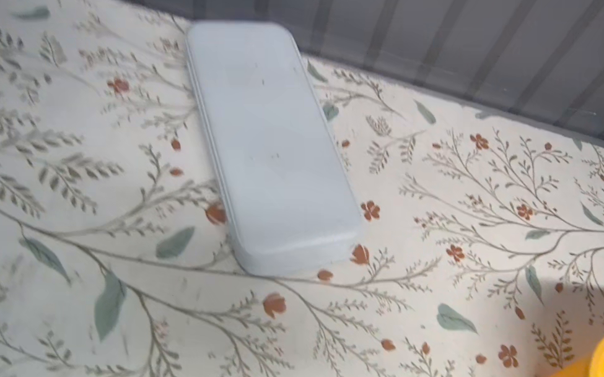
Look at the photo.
<question>How much distance separates the camera from the spot at (161, 255)? Use centimeters. Roughly is fine. Use a full sentence.</question>
<answer>The range from the camera to the spot at (161, 255) is 27 cm.</answer>
<question>The spot at (428, 55) vs the spot at (7, 130), which is nearer the lens? Use a full sentence.</question>
<answer>Between the spot at (428, 55) and the spot at (7, 130), the lens is nearest to the spot at (7, 130).</answer>
<question>How far off is the spot at (523, 164) from whoever took this picture? Use centimeters. Roughly is fine. Use a full sentence.</question>
<answer>Seen from the camera, the spot at (523, 164) lies at a depth of 39 cm.</answer>
<question>So how far away from us is the spot at (425, 111) in this picture? Use centimeters. Roughly is fine. Use a full sentence.</question>
<answer>From where the picture was taken, the spot at (425, 111) is about 40 cm away.</answer>
<question>Identify the one closer to the camera: the spot at (116, 360) or the spot at (355, 88). Use a full sentence.</question>
<answer>For the spot at (116, 360) versus the spot at (355, 88), closer to the camera is the spot at (116, 360).</answer>
<question>Judging from the image, how far is the spot at (428, 55) from the spot at (425, 111)? Use centimeters. Roughly is fine. Use a full sentence.</question>
<answer>The spot at (425, 111) lies at a distance from the spot at (428, 55) of about 6 cm.</answer>
<question>Estimate the distance that separates the spot at (7, 130) and the spot at (355, 88). Use centimeters. Roughly is fine. Use a full sentence.</question>
<answer>A string stretched from the spot at (7, 130) to the spot at (355, 88) would measure 27 cm.</answer>
